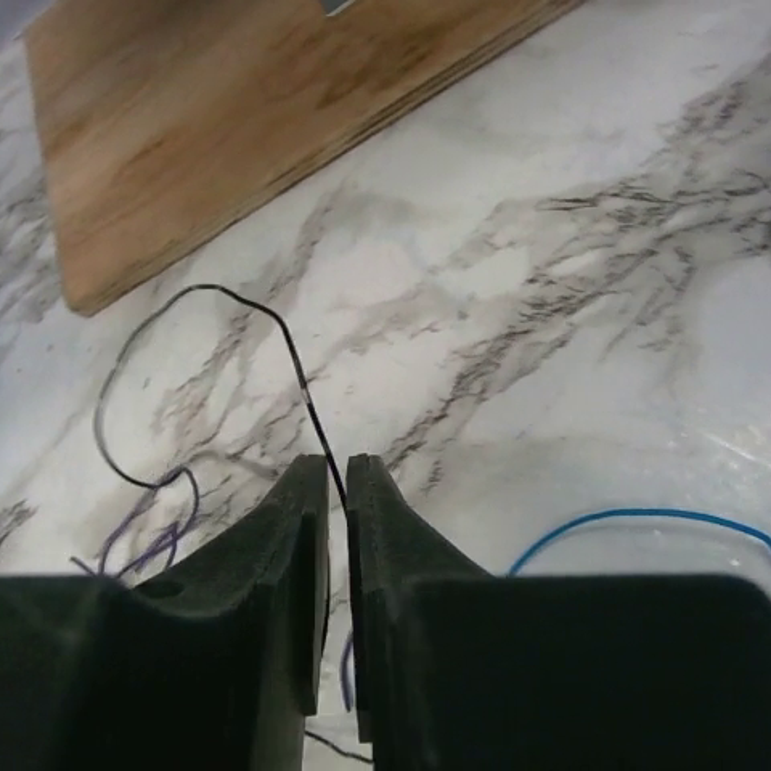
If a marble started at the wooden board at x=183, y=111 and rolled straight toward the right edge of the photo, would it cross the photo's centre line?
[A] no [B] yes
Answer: [B] yes
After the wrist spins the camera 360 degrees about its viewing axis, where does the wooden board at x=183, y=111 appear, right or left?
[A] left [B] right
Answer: [A] left
